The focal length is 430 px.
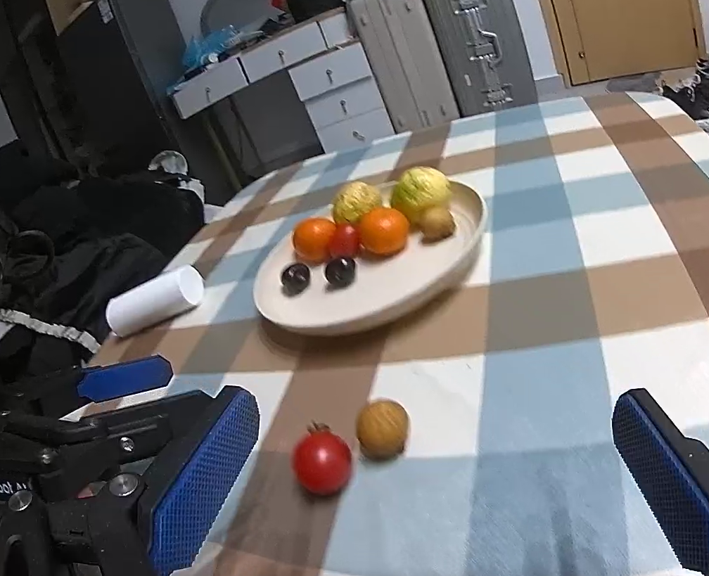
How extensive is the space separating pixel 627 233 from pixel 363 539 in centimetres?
25.5

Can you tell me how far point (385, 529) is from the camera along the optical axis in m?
0.175

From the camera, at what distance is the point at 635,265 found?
23.0 cm

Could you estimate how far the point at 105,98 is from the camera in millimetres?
1911

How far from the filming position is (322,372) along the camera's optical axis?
0.281m

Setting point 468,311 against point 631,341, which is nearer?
point 631,341

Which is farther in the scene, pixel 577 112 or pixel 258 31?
pixel 258 31

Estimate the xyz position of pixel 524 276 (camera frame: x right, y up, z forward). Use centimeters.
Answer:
(11.2, 0.8, 27.0)

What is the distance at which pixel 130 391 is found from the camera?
22.7 cm

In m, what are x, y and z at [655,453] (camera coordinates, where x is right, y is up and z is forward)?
(0.065, -0.038, 0.074)

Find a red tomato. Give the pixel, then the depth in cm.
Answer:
(322, 461), 19.2 cm

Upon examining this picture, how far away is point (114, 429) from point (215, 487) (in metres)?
0.061

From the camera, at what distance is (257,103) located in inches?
89.94

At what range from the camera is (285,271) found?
0.359 metres

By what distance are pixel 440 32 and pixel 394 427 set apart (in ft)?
5.709

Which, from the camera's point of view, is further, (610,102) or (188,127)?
(188,127)

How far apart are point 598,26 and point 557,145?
6.593ft

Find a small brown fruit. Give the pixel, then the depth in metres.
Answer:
[382,428], 0.197 metres

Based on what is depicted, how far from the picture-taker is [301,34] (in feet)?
5.374
